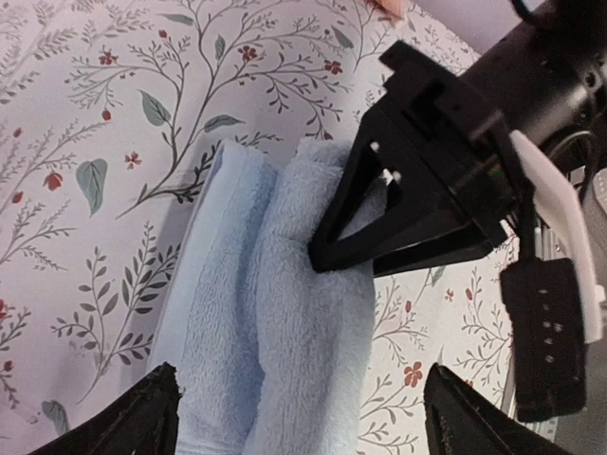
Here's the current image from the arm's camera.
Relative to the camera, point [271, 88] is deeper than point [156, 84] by 35 millimetres.
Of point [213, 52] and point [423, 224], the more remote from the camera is point [213, 52].
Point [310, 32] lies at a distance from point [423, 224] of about 233 millimetres.
